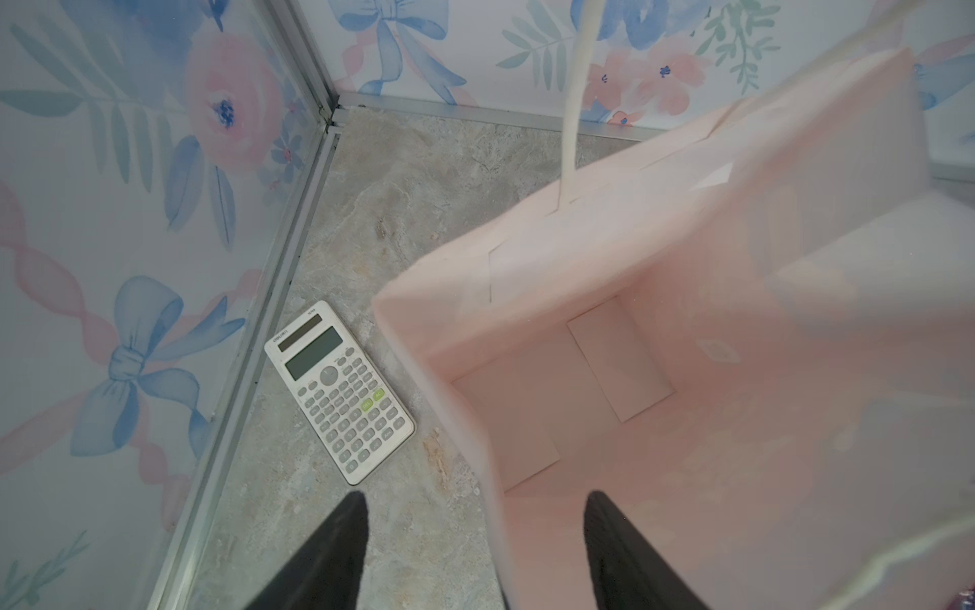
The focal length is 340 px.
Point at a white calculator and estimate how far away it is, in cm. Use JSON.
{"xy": [360, 420], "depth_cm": 33.3}
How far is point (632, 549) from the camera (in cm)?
7.0
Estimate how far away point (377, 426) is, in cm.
33.1
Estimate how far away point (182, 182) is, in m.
0.33
